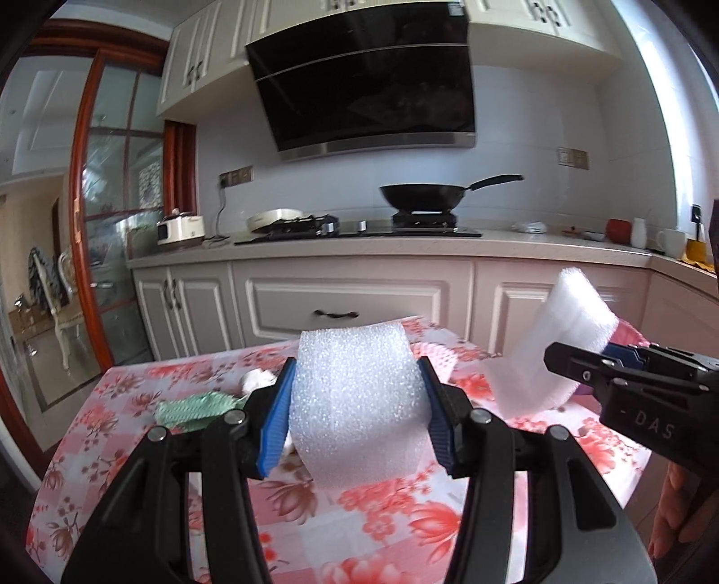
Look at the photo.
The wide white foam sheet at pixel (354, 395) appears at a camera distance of 4.1 in.
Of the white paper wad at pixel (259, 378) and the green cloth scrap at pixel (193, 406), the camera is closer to the green cloth scrap.
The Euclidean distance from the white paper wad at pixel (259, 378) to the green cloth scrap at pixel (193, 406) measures 4.0 in.
